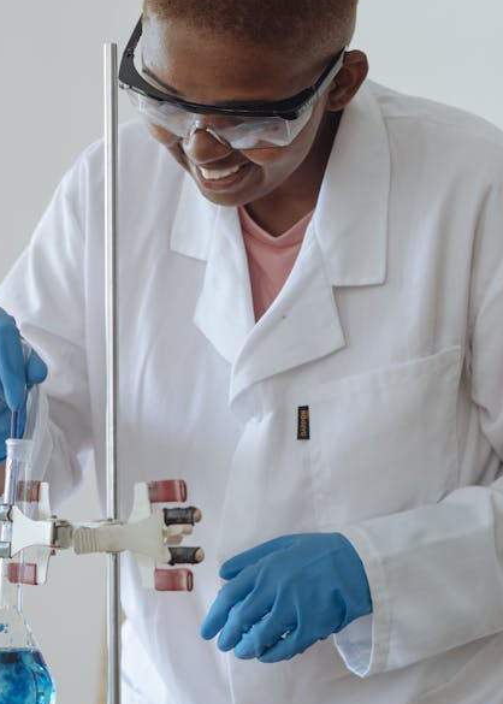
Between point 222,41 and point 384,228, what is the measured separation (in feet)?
1.01

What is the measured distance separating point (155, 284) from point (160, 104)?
0.96 feet

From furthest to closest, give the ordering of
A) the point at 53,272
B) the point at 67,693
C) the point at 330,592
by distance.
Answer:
1. the point at 67,693
2. the point at 53,272
3. the point at 330,592

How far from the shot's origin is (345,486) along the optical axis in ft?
5.09

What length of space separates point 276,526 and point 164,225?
1.22 feet

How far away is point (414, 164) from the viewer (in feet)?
5.44

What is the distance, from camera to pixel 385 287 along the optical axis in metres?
1.61

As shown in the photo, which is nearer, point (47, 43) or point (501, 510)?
point (501, 510)

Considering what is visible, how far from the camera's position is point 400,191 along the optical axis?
1.65 m

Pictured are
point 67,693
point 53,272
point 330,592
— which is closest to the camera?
point 330,592

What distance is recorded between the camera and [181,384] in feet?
5.39

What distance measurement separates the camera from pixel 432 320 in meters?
1.57

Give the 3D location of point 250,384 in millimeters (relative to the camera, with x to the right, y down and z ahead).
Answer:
(-1, 33, 1585)

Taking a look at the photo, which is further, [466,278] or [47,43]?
[47,43]

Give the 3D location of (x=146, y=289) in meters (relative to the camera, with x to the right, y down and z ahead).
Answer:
(-0.12, -0.07, 1.69)

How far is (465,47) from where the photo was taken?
281 centimetres

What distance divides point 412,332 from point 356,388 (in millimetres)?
80

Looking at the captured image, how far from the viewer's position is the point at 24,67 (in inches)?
138

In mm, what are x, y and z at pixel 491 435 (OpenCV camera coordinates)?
(250, 86, 1610)

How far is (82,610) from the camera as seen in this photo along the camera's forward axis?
331 cm

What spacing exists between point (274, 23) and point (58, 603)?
2.16 meters

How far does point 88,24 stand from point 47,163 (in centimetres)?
32
